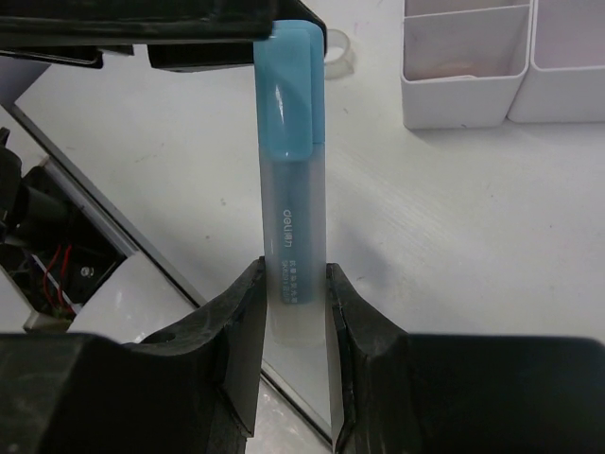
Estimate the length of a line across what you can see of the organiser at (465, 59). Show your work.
Physical span ≈ 9.9 cm
Opposite edges: (402, 64), (527, 64)
Span in pixels = 527 − 402 = 125 px
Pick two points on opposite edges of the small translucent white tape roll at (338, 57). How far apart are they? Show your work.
Physical span ≈ 5.4 cm
Opposite edges: (339, 30), (339, 78)
Span in pixels = 78 − 30 = 48 px
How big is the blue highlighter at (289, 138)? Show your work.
Physical span ≈ 11.6 cm
Opposite edges: (288, 21), (292, 344)
Span in pixels = √((292 − 288)² + (344 − 21)²) = 323 px
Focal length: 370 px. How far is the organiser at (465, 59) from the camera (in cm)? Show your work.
Depth = focal length × physical span ÷ span in pixels = 370 × 9.9 ÷ 125 = 29.3 cm
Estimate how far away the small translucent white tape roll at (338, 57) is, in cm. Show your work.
Depth = focal length × physical span ÷ span in pixels = 370 × 5.4 ÷ 48 = 41.6 cm
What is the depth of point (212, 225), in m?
0.381
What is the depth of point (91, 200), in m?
0.435
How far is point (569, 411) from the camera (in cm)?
2.9
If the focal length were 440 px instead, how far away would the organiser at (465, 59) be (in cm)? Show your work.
Depth = focal length × physical span ÷ span in pixels = 440 × 9.9 ÷ 125 = 34.8 cm
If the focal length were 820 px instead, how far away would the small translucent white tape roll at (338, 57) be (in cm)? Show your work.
Depth = focal length × physical span ÷ span in pixels = 820 × 5.4 ÷ 48 = 92.2 cm
